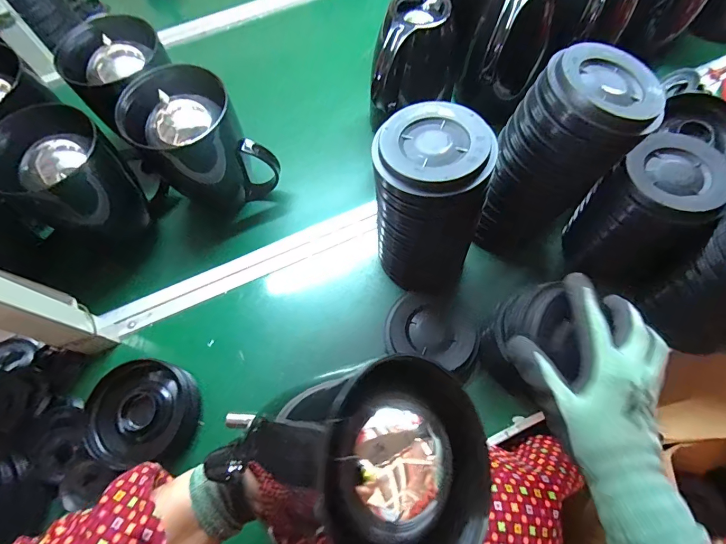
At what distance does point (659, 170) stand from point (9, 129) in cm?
75.2

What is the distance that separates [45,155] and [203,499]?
0.430 m

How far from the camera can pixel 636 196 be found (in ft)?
1.445

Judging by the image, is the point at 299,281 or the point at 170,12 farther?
the point at 170,12

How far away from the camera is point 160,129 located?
0.473m

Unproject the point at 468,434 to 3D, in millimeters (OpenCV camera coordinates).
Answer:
(72, 112, 267)

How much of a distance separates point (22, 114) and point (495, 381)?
2.162ft

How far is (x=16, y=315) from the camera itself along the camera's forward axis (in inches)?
16.28

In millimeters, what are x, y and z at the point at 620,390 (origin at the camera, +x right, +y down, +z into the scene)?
(198, 91, 299)

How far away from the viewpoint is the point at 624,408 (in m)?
0.294

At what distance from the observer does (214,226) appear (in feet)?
1.977

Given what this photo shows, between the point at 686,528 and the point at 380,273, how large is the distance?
401mm

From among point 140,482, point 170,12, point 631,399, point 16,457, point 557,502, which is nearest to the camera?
point 631,399

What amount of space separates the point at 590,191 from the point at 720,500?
0.628 metres

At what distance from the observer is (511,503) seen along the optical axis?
0.366 meters

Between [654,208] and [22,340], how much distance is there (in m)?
0.807

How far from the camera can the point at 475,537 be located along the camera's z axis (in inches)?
9.31

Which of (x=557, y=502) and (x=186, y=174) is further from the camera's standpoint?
(x=186, y=174)

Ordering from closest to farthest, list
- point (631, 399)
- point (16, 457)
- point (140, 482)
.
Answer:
point (631, 399)
point (140, 482)
point (16, 457)

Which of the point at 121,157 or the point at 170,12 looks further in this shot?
the point at 170,12

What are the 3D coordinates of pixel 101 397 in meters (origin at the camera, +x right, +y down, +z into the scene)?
(-0.317, 0.153, 0.472)

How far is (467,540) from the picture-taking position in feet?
0.782

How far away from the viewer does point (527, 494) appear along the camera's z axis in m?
0.376
